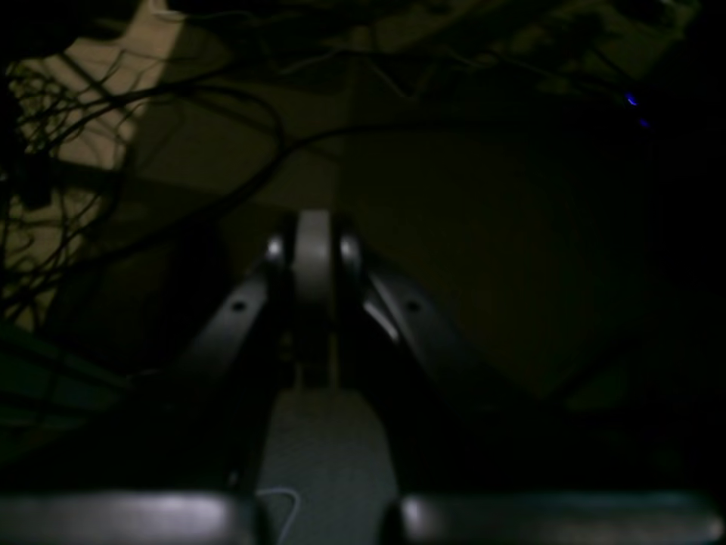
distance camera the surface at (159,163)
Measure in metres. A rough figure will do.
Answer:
0.65 metres
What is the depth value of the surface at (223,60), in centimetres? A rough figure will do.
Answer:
72 centimetres
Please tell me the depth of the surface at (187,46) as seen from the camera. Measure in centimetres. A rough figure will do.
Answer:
70 centimetres
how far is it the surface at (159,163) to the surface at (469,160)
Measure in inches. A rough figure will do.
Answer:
20 inches
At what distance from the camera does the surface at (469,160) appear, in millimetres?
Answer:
680 millimetres
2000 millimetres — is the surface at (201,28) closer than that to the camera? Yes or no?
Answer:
Yes
